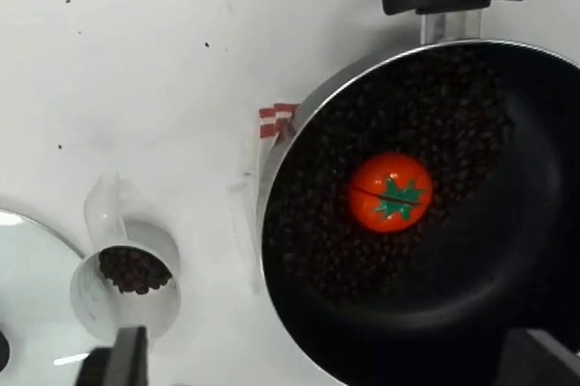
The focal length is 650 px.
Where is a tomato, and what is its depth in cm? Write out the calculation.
Location: (389, 192)
Edges: (348, 193), (432, 193)
Size in pixels = 432 - 348 = 84 px
Physical size ~ 6.3 cm
Distance from the camera = focal length * physical size / size in pixels = 650 * 6.3 / 84 = 48.8 cm
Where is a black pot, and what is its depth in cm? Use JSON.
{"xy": [561, 312], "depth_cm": 44.3}
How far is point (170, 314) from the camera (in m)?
0.531
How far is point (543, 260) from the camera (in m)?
0.474
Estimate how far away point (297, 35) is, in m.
0.481
